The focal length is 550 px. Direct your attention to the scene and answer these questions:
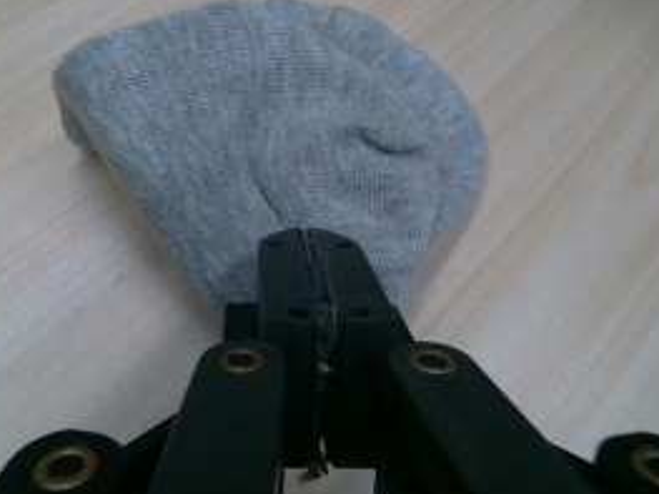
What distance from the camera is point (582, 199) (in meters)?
0.143

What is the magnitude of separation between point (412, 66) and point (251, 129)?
53 millimetres

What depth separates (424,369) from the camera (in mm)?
70

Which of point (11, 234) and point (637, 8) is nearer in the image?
point (11, 234)

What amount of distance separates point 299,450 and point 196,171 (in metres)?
0.049

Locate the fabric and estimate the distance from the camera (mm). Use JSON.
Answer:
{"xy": [279, 139], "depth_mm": 101}

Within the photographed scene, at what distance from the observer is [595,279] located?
0.134 meters

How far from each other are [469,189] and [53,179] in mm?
95

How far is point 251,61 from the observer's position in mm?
102

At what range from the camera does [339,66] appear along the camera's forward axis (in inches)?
4.37

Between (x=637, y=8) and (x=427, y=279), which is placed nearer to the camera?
(x=427, y=279)

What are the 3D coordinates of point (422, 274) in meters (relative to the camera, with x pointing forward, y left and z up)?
(0.119, -0.019, -0.006)

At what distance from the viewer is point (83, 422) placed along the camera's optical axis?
99 mm

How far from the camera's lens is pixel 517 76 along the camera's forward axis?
158mm

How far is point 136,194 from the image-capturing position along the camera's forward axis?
0.090 m

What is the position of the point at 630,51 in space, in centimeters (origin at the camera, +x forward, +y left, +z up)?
(17.0, -8.6, 5.7)

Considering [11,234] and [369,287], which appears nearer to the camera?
[369,287]

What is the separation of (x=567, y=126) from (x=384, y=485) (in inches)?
4.50
